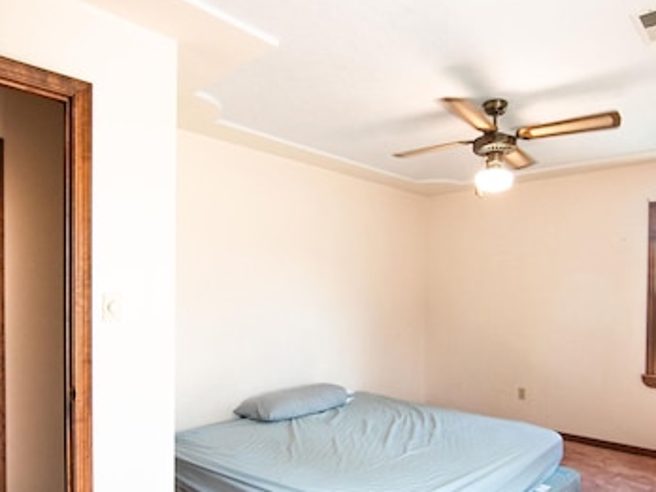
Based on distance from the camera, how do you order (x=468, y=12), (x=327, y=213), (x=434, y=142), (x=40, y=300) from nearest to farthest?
(x=468, y=12) → (x=40, y=300) → (x=434, y=142) → (x=327, y=213)

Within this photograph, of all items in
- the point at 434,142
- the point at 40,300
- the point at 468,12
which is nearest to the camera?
the point at 468,12

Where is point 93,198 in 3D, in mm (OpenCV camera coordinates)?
(-922, -171, 2163)

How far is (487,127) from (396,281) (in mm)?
2823

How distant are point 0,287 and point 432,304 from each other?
4031mm

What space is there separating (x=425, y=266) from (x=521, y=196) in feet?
4.45

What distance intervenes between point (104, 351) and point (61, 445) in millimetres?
1389

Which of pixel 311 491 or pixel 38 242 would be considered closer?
pixel 311 491

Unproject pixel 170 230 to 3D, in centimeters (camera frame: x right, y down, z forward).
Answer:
(-69, -5, 238)

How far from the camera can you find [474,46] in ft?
7.91

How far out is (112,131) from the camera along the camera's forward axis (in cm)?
224

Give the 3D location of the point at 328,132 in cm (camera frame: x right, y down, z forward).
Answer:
(4, -80, 379)

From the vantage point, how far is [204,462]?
2.82m

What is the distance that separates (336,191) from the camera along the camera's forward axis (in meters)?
4.88

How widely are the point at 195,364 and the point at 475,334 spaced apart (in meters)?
2.90

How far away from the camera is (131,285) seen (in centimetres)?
224

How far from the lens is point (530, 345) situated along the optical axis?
15.2 ft

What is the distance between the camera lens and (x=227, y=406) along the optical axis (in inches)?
154

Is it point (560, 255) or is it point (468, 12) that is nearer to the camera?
point (468, 12)

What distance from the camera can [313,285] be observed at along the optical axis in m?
4.63

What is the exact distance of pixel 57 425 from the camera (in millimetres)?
3060

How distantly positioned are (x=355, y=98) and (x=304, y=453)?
2149 mm

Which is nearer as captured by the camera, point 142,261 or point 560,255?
point 142,261
